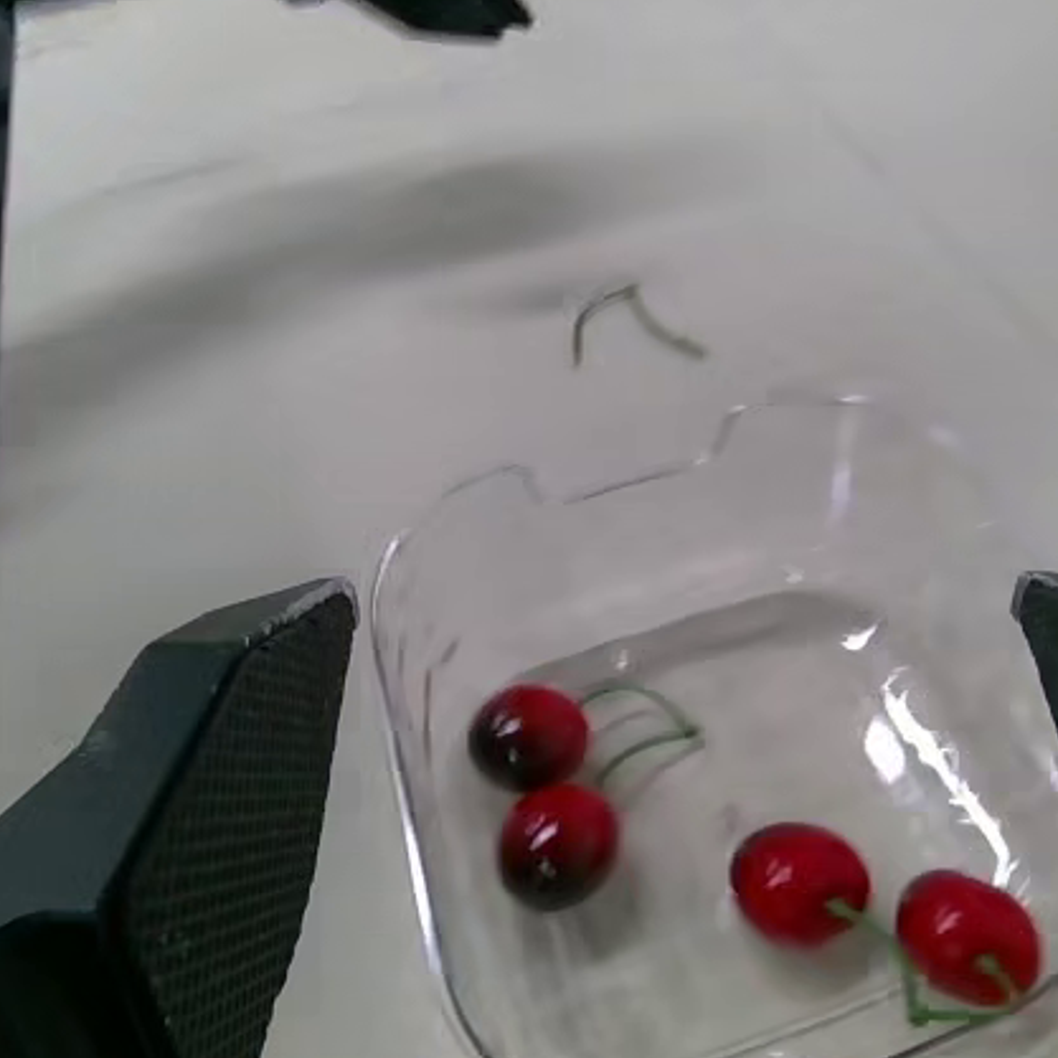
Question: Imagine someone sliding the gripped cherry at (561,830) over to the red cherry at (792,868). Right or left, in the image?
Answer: Right.

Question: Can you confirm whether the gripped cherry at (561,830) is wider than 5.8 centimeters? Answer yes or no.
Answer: No.

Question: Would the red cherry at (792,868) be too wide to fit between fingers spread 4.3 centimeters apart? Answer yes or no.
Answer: No.

